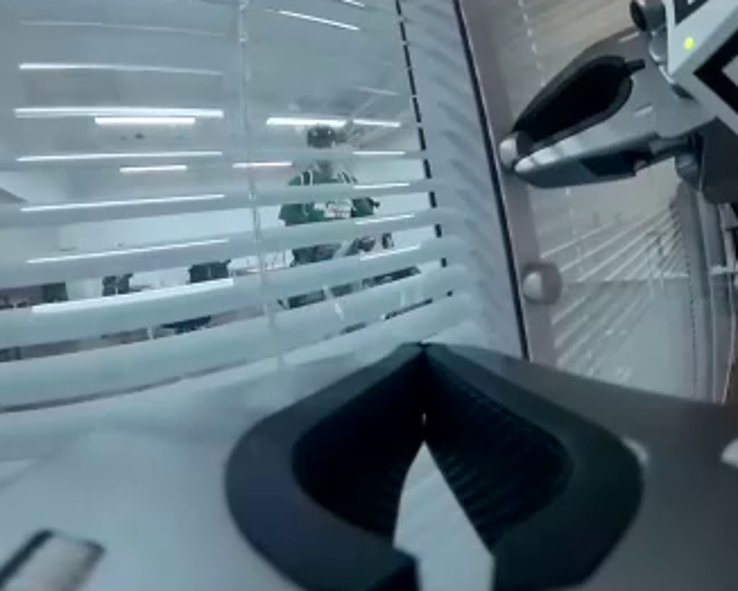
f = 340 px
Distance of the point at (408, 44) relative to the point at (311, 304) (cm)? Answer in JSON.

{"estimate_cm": 18.2}

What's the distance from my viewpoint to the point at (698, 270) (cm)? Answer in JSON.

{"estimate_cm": 70.3}

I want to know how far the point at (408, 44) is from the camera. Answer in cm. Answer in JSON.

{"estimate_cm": 18.8}

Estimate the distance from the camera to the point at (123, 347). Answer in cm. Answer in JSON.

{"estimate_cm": 13.2}

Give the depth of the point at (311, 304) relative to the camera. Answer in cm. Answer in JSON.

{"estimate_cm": 17.2}

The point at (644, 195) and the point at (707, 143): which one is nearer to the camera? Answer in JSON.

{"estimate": "point at (707, 143)"}

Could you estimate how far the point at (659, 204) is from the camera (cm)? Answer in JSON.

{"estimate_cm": 47.6}

